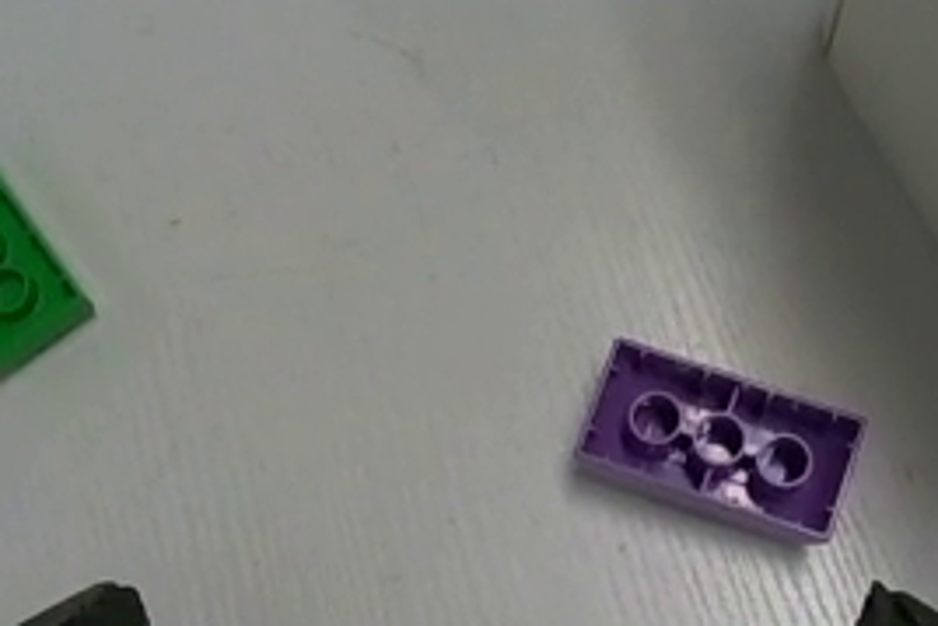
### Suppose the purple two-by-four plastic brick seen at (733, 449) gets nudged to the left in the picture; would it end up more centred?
Yes

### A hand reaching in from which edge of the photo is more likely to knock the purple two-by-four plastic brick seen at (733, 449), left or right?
Right

